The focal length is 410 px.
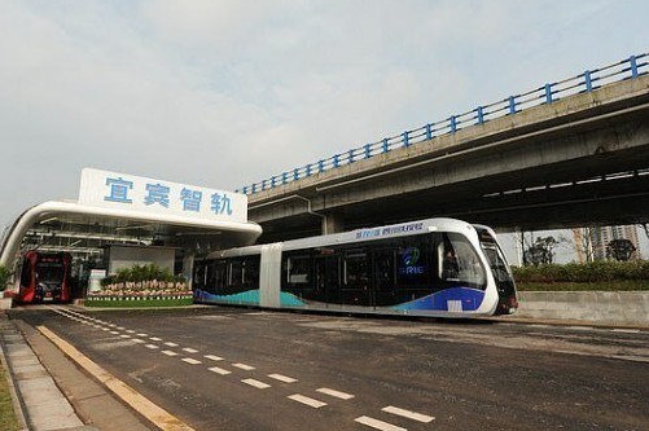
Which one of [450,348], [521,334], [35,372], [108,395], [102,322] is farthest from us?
[102,322]

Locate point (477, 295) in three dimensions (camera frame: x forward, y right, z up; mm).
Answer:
(13095, 4797, -2524)

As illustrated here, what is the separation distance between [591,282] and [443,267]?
26.5 ft

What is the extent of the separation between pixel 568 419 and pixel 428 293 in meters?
10.0

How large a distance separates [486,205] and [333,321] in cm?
1625

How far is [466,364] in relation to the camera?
7178 mm

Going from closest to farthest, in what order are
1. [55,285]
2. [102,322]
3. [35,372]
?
[35,372]
[102,322]
[55,285]

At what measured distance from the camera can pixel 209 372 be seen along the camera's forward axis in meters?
6.99

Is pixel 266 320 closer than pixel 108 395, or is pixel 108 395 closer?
pixel 108 395

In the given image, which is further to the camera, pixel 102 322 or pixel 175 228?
pixel 175 228

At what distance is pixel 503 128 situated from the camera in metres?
17.8

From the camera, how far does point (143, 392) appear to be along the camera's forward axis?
5.70m

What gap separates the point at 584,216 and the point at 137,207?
2696cm

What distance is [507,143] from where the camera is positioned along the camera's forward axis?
18375mm

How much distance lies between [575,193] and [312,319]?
17.6 meters

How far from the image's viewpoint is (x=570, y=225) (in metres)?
28.7

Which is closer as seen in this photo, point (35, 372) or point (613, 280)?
point (35, 372)

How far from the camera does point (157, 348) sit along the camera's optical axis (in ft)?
30.9

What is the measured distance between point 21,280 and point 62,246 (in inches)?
732

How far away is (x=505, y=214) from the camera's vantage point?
2849 centimetres

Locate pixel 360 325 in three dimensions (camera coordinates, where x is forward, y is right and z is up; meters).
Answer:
(13.76, 1.20, -3.65)

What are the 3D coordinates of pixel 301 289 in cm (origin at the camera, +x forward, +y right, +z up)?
(1946, -111, -347)

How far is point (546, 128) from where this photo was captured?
17.1 m
